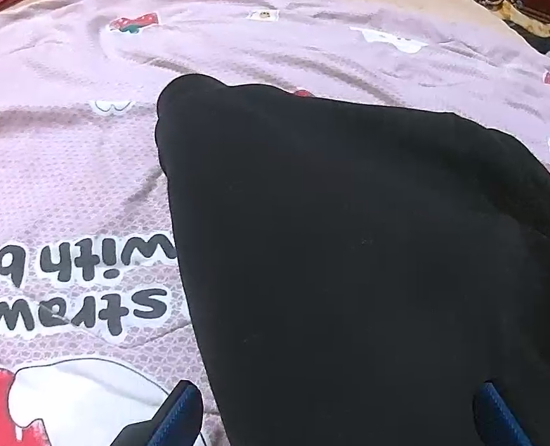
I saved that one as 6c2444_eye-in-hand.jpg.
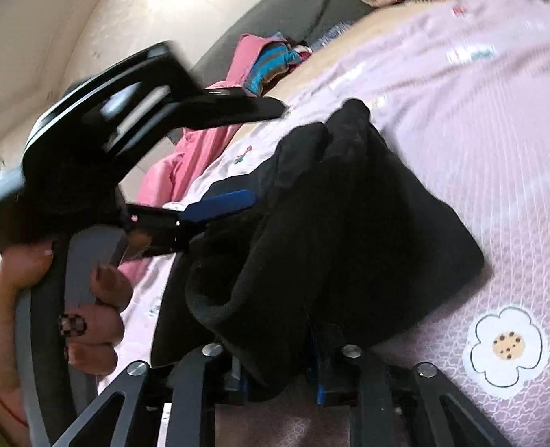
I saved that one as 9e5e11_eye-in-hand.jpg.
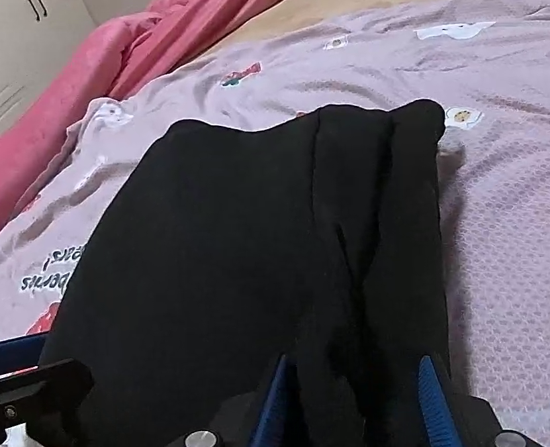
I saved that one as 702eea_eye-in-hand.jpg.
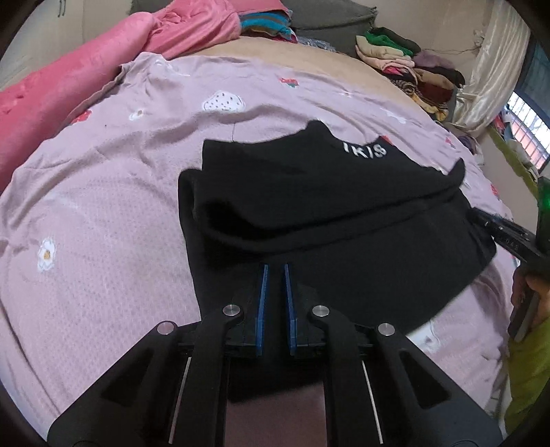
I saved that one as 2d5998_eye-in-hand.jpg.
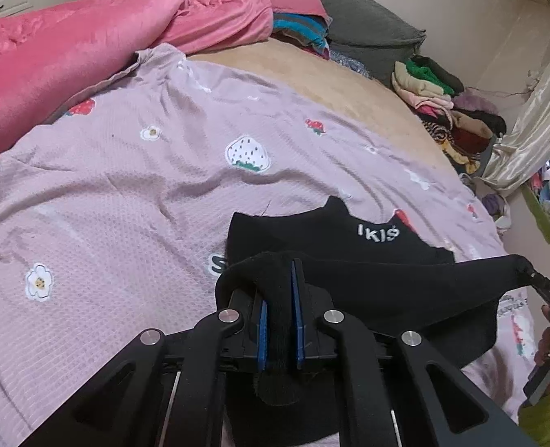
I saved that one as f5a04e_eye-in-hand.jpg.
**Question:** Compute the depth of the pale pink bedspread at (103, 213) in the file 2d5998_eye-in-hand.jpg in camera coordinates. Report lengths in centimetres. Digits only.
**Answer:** 14.2

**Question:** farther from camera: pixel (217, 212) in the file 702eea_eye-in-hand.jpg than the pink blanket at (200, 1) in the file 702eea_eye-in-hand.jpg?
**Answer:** No.

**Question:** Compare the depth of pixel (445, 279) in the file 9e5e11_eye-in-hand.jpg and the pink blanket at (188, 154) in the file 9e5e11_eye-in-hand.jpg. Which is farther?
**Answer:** pink blanket at (188, 154) in the file 9e5e11_eye-in-hand.jpg

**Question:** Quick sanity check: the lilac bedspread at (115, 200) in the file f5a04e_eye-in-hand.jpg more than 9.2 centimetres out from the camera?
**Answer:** Yes.

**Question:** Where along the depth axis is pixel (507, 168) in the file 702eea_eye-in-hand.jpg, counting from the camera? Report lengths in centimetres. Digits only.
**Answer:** 20.2

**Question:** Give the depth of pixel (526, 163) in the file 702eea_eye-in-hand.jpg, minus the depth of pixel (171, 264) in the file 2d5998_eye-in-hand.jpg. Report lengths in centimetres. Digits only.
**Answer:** 5.9

